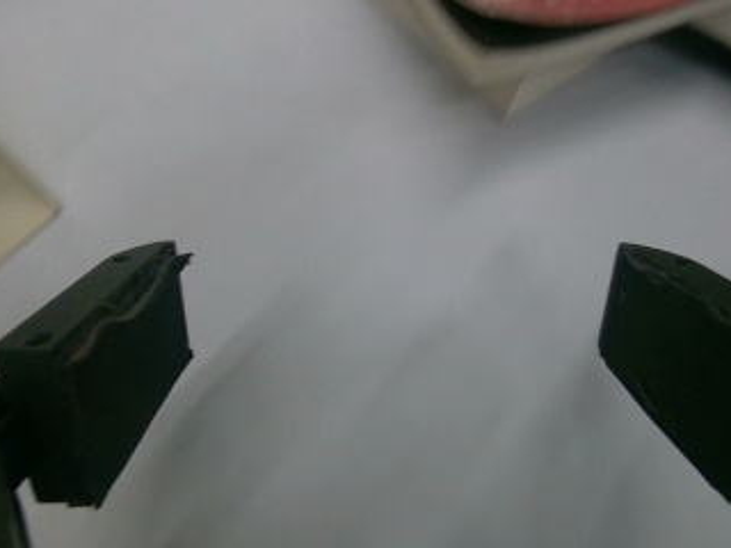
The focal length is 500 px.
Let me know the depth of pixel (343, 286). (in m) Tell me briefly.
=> Pixel (343, 286) has a depth from the camera of 0.124 m.
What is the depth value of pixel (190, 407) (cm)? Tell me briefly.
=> Pixel (190, 407) has a depth from the camera of 11.0 cm.
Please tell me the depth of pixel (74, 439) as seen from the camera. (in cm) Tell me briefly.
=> From the viewpoint of this photo, pixel (74, 439) is 6.3 cm away.
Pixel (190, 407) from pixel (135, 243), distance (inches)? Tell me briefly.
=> The 3D distance between pixel (190, 407) and pixel (135, 243) comes to 1.8 in.
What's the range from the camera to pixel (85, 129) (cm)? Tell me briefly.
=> Seen from the camera, pixel (85, 129) lies at a depth of 14.0 cm.
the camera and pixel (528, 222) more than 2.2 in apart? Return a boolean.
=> true
